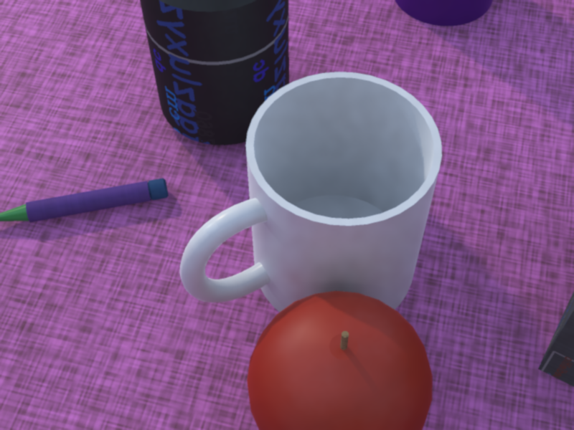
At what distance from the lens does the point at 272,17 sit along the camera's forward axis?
371mm

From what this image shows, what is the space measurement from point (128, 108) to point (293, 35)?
10.4 centimetres

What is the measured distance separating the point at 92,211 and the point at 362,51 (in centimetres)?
17.5

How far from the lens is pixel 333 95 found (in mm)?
350

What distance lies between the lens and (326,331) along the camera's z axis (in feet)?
0.993

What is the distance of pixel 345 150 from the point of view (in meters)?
0.381

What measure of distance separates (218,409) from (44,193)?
0.145 meters

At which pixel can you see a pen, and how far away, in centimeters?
(87, 201), 40.3 centimeters

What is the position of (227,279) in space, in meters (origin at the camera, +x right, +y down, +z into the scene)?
(-0.026, 0.028, 0.358)

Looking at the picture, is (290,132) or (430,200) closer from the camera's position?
(430,200)

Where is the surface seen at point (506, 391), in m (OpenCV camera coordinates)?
(0.094, 0.075, 0.358)

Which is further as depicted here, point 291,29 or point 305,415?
point 291,29

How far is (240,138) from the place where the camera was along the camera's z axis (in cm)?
42.3

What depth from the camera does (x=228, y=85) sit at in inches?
15.34

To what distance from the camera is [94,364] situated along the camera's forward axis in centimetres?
36.6

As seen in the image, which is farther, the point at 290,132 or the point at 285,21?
the point at 285,21

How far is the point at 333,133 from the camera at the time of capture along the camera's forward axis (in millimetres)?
371

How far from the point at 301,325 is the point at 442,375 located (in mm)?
88
